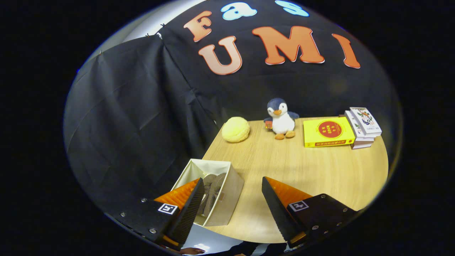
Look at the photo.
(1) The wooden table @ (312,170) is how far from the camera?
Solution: ~36.5 cm.
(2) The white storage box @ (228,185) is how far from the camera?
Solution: ~32.8 cm.
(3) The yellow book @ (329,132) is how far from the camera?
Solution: ~40.8 cm.
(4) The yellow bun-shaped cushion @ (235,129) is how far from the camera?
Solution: ~63.6 cm.
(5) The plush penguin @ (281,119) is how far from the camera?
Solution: ~54.0 cm.
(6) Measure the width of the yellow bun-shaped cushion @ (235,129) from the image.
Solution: ~16.2 cm.
